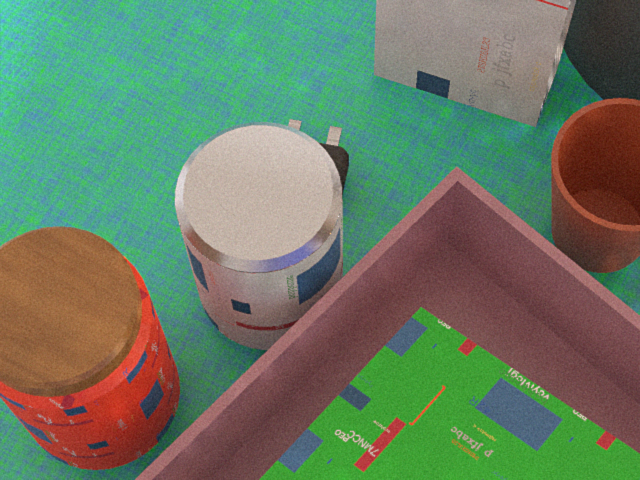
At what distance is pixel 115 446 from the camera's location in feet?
1.973

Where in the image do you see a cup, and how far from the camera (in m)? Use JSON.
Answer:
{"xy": [598, 185], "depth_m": 0.685}

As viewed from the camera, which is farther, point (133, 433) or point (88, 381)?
point (133, 433)

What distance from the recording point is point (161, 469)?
1.834ft

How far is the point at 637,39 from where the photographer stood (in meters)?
0.647

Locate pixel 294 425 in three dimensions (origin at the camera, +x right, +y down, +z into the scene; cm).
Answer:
(-1.3, 9.1, 64.0)

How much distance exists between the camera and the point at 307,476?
554 mm

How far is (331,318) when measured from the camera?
604 millimetres

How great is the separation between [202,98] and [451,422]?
251 millimetres

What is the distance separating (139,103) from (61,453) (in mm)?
208

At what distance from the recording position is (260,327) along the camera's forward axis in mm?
624

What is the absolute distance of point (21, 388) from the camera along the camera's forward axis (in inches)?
20.74

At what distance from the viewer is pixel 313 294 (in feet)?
1.994

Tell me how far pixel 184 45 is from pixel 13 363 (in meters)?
0.267

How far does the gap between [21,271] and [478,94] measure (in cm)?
27.8

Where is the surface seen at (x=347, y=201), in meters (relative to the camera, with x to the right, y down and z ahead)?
(0.015, -0.020, 0.692)

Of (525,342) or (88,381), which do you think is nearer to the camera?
(88,381)

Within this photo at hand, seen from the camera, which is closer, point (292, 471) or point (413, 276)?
point (292, 471)

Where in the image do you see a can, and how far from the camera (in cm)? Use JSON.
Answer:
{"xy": [260, 228], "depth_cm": 56.6}
